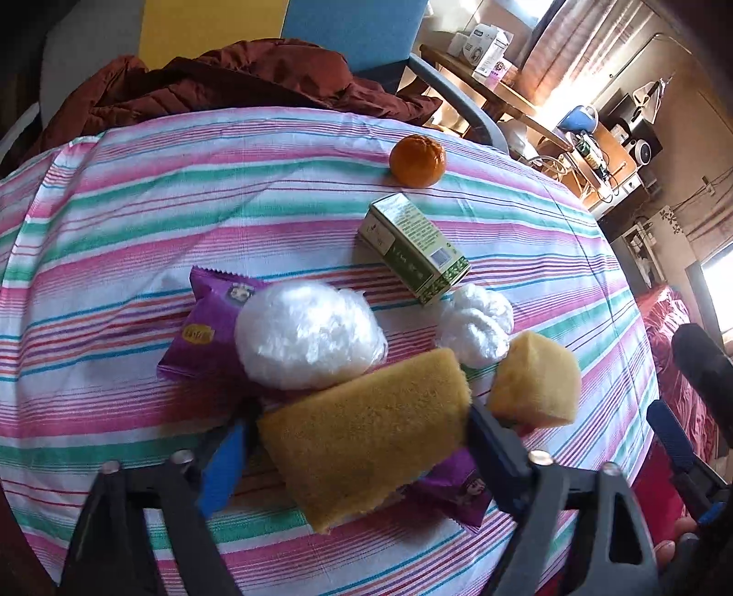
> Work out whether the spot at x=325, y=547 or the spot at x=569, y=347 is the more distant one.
spot at x=569, y=347
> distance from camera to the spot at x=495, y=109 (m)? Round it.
0.57
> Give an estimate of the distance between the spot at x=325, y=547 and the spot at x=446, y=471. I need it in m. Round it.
0.07
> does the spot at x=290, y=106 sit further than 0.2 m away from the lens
Yes.
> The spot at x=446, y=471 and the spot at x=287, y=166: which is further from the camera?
spot at x=287, y=166
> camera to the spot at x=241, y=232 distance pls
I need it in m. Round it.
0.16
